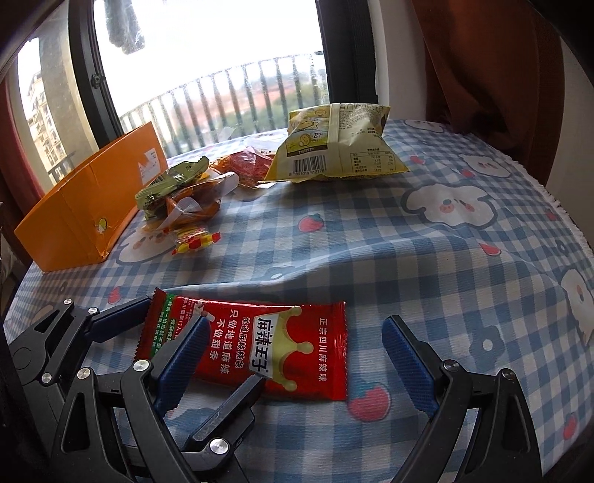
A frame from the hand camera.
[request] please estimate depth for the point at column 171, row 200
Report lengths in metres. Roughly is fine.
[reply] 0.20
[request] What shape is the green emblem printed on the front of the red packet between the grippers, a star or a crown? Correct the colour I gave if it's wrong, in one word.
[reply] Gold
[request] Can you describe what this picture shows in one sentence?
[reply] Black gripper fingers with blue pads are on either side of a red snack packet on a covered surface, with other packaged snacks and an orange box near a window behind it.
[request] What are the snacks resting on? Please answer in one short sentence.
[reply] They are resting on a blue and white checkered cloth with cartoon prints.
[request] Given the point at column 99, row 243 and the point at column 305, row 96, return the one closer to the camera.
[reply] point at column 99, row 243
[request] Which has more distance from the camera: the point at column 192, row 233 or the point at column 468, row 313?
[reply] point at column 192, row 233
